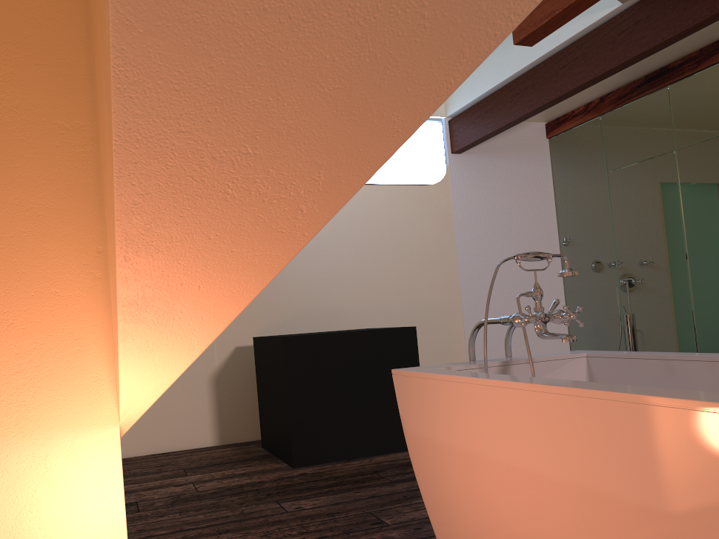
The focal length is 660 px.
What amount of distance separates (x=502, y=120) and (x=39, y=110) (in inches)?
152

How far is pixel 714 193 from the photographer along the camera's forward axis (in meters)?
4.50

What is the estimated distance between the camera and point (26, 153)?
1685 millimetres

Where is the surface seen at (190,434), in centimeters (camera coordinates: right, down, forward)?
(-121, 118, 464)

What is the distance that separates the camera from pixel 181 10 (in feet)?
2.58

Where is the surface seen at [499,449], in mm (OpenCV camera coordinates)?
(358, 462, 1668)

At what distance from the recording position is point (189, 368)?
15.3 ft

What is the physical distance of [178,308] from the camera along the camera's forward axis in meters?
1.30

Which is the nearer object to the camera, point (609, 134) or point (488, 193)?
point (609, 134)

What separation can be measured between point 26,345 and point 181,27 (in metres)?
1.14

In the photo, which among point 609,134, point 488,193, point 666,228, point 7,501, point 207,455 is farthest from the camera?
point 488,193

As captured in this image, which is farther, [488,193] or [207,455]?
[488,193]

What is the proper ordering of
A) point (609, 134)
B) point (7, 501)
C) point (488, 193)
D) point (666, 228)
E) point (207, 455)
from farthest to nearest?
1. point (488, 193)
2. point (609, 134)
3. point (666, 228)
4. point (207, 455)
5. point (7, 501)

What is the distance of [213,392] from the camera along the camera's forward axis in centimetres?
472

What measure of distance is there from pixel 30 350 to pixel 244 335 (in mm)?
3227

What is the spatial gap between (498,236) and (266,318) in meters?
2.19

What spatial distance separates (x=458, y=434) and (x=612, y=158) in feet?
13.6

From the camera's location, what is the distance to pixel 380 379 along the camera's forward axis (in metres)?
4.01

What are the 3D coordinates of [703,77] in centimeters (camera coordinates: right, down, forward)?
(235, -131, 459)

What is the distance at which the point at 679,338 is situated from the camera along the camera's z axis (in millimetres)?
4794

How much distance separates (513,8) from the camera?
91 centimetres

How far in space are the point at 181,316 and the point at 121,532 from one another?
0.73 meters

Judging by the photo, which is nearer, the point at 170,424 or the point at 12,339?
the point at 12,339
